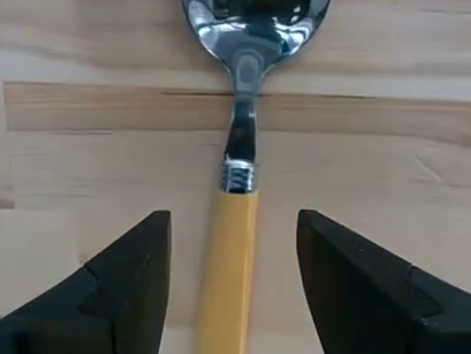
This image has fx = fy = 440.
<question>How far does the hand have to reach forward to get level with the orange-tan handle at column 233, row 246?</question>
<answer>approximately 27 millimeters</answer>
